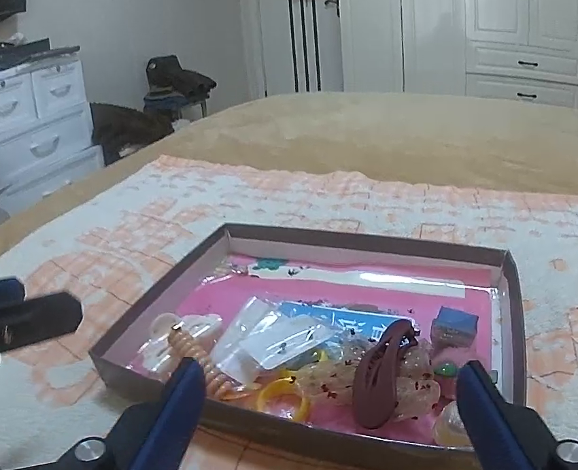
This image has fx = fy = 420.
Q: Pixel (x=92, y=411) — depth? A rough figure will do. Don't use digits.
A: Twenty-eight centimetres
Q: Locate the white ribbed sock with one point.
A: No white ribbed sock in view
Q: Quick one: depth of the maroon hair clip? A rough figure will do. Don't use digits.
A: Twenty-five centimetres
